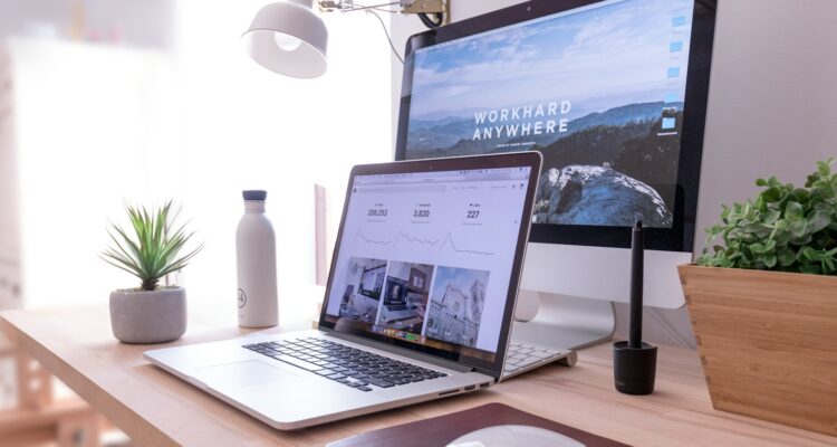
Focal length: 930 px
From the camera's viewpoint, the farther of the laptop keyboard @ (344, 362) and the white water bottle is the white water bottle.
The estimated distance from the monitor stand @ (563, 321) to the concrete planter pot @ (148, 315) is 0.59 m.
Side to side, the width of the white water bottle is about 0.06 m.
